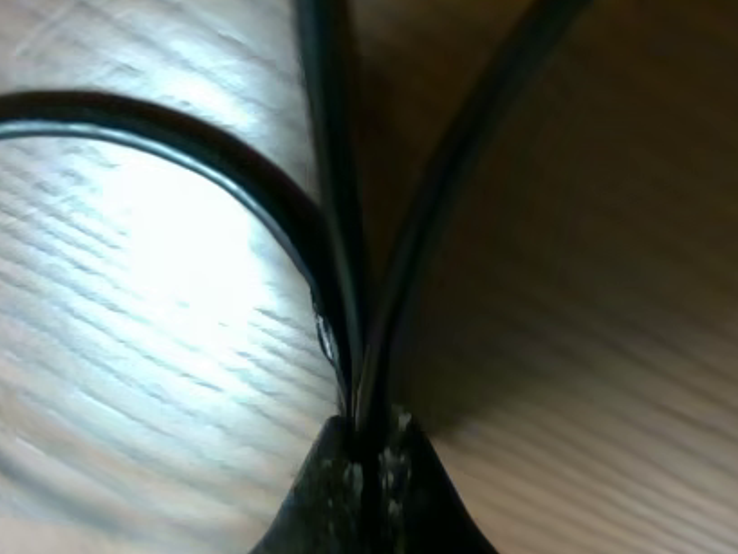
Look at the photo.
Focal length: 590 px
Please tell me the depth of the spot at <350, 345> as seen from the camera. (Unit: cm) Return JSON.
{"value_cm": 8.7}
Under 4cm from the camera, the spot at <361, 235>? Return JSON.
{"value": false}
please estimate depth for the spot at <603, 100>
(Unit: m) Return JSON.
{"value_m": 0.072}
